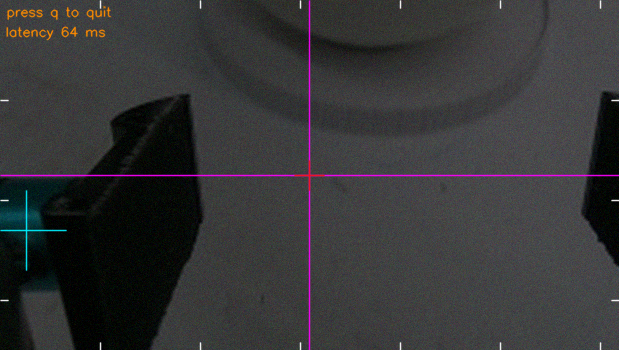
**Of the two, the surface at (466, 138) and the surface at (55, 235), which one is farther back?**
My answer is the surface at (466, 138).

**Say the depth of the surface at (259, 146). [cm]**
Its depth is about 23.6 cm.

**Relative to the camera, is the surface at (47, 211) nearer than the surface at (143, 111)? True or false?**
true

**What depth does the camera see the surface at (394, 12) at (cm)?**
Roughly 21.0 cm from the viewpoint.

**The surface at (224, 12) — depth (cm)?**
Depth: 26.8 cm.

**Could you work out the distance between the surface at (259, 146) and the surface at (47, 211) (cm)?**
The distance is about 16.2 cm.

